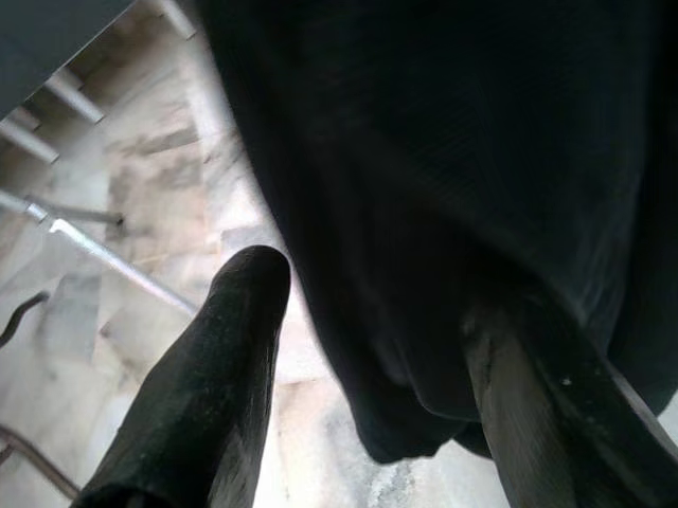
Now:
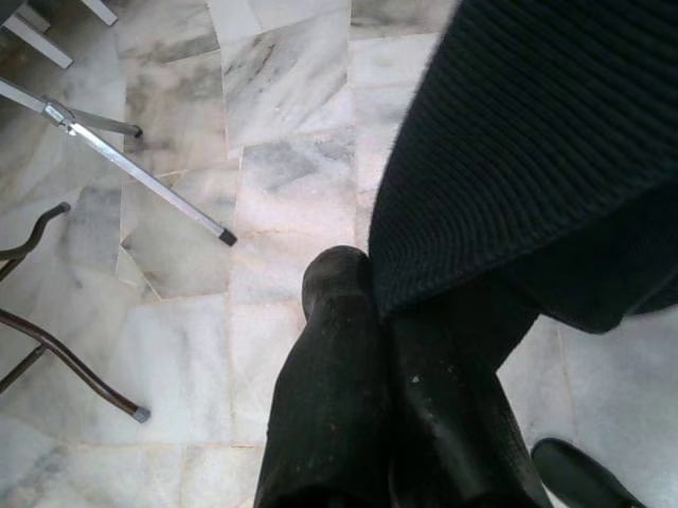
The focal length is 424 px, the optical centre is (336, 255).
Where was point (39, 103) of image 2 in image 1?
[22, 204]
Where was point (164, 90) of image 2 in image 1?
[146, 180]
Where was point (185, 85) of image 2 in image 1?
[166, 174]
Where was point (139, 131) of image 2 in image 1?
[120, 219]
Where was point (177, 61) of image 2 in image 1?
[159, 153]
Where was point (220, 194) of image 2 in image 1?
[199, 277]
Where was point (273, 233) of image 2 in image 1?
hidden
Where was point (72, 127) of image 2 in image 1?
[53, 224]
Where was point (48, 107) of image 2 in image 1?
[30, 207]
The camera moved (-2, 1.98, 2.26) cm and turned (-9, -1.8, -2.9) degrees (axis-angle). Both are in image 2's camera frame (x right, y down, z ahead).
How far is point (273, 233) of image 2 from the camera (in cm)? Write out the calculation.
Match in image 1: hidden, so can't triangulate
Depth by eye ≈ 83.7 cm
